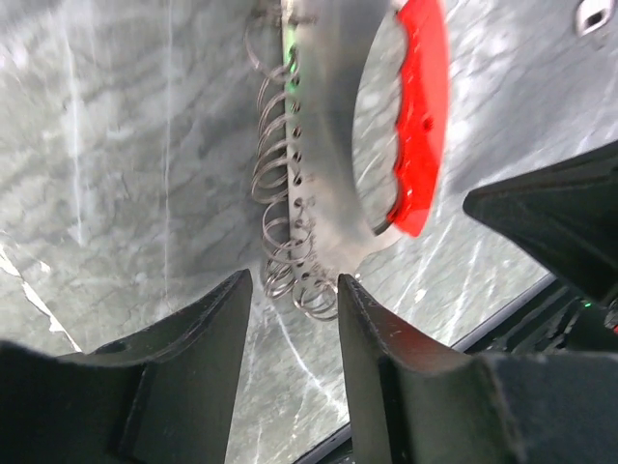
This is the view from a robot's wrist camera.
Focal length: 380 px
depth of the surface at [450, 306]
10.7 in.

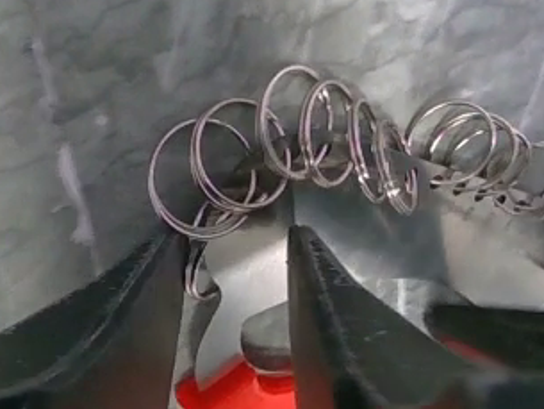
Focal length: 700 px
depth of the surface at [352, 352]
3.2 in.

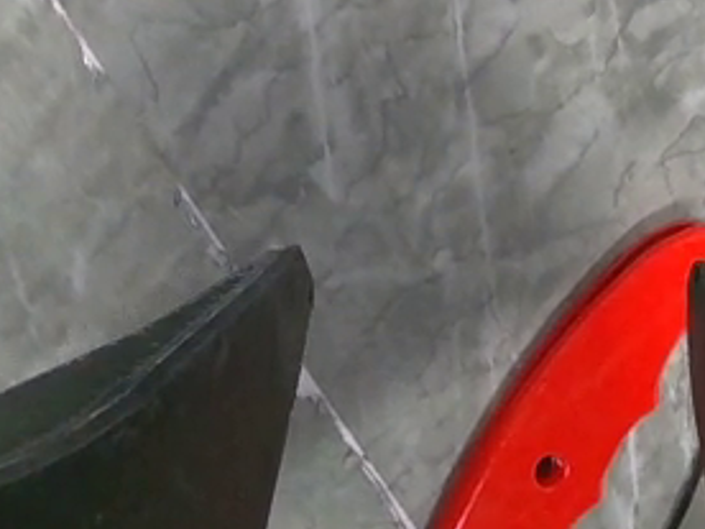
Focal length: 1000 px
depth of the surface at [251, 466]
5.1 in.

